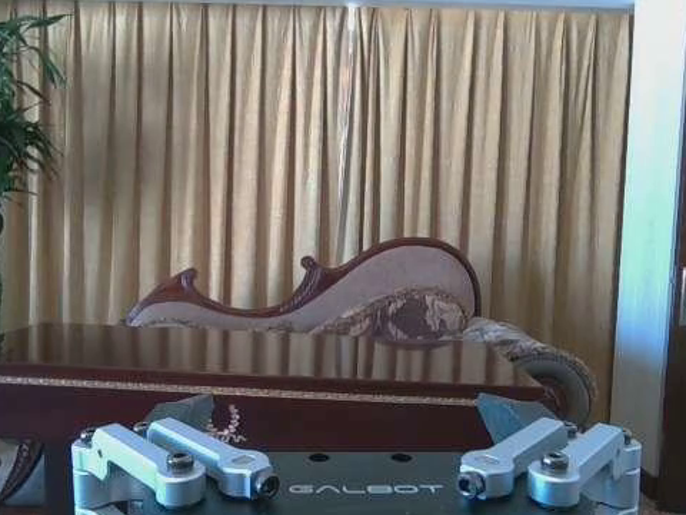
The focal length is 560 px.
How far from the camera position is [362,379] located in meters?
1.05

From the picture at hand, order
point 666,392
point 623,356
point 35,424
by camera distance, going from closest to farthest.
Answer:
point 35,424
point 666,392
point 623,356

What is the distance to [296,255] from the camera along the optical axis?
319.4 centimetres

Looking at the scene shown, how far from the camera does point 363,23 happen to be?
3.18m

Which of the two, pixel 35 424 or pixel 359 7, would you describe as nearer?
pixel 35 424

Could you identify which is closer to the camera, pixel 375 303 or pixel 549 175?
pixel 375 303

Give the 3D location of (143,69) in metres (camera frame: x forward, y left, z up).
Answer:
(3.150, 1.133, 1.067)

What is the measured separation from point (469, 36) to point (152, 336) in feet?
8.65

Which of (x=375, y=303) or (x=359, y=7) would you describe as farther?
(x=359, y=7)

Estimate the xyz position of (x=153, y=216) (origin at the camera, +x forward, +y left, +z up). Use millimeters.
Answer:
(3180, 1091, 234)

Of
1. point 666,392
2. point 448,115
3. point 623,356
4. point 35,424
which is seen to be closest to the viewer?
point 35,424

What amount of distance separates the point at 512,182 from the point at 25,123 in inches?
100.68

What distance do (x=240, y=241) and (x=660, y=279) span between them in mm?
2081

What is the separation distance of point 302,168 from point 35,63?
1634 millimetres

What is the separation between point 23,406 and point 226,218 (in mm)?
2219

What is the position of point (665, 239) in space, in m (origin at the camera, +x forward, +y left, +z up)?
(2.430, -1.371, 0.075)

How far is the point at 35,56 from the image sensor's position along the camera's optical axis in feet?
10.24

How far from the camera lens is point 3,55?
8.388 ft

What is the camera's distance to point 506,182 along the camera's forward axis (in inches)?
127.51

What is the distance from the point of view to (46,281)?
3.17 meters

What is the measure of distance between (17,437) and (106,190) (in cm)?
237.5

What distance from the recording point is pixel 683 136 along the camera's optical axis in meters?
2.31

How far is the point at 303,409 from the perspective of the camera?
3.401 ft
